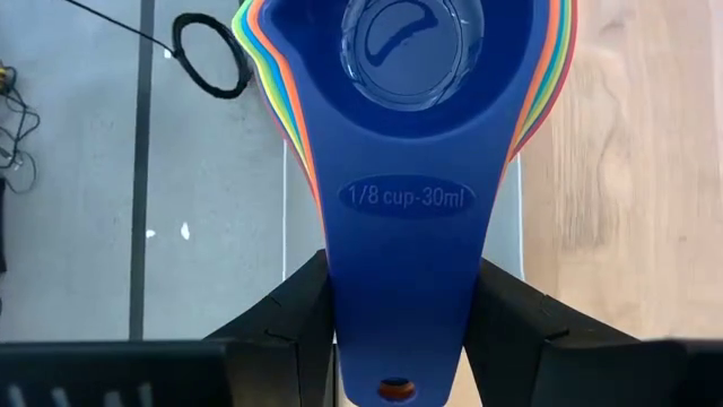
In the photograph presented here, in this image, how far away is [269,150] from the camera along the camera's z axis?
4.358ft

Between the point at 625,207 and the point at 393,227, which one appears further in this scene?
the point at 625,207

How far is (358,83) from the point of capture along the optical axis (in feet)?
0.24

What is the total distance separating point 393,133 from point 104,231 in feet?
6.11

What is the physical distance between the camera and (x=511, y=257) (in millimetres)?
205

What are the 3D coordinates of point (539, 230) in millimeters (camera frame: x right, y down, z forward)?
(121, 16, 251)

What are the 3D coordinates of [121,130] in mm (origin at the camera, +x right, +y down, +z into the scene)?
(-1044, -330, 1557)

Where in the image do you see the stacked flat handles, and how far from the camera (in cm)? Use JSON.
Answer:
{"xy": [408, 266], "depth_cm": 8.2}

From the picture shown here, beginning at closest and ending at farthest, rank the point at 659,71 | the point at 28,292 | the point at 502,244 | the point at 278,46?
the point at 278,46 → the point at 502,244 → the point at 659,71 → the point at 28,292

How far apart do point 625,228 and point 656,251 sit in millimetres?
22

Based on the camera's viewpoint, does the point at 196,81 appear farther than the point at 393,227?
Yes

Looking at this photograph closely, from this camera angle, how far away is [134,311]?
4.823 feet

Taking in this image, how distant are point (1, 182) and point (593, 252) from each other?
2448mm

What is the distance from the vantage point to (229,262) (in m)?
1.36

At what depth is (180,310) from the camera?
1.41 meters

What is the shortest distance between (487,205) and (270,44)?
2.07 inches

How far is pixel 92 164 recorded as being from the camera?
1.60 meters

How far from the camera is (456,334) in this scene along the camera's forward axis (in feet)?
0.30
